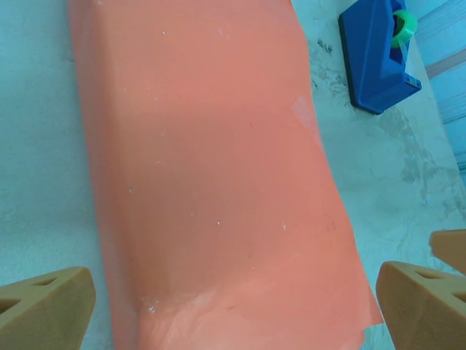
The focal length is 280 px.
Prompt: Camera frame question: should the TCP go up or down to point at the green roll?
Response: It's up.

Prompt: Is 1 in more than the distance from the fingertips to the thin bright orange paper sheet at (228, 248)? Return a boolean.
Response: false

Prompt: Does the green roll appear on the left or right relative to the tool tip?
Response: Looks like right.

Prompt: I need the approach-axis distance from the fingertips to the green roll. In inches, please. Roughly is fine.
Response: About 13 in.

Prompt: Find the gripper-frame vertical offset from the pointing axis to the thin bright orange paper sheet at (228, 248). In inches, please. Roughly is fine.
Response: Move the gripper 1 in down.

